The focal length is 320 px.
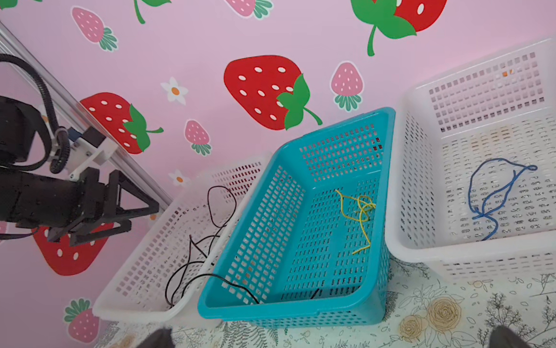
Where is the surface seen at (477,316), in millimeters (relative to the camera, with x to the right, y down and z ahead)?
(218, 145, 324)

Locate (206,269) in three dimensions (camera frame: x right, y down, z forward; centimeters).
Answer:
(-10.1, 13.5, 51.9)

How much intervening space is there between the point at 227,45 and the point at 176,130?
0.28 metres

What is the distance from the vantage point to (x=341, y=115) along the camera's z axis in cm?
66.7

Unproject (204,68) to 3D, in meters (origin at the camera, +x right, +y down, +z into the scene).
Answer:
(-0.147, -0.210, 0.714)

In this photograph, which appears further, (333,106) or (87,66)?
(87,66)

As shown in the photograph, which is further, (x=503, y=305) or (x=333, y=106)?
(x=333, y=106)

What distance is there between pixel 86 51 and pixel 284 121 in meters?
0.46

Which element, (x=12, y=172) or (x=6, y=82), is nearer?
(x=12, y=172)

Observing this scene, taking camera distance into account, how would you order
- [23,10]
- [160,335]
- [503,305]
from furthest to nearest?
[23,10], [503,305], [160,335]

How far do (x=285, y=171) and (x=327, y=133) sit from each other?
113 millimetres

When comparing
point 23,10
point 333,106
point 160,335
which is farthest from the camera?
point 23,10

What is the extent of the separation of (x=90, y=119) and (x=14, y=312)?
0.42 metres

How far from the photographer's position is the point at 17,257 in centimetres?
75.8

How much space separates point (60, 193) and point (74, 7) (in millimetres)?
464

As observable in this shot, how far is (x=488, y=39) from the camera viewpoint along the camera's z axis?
1.582ft

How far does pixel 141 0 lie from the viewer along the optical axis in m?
0.67

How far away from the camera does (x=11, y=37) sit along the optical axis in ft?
2.69

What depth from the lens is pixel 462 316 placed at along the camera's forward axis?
0.33 metres

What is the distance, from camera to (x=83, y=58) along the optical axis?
0.80 metres

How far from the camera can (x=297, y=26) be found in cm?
59.0

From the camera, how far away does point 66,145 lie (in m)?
0.48

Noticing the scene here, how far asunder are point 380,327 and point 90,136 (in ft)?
1.55
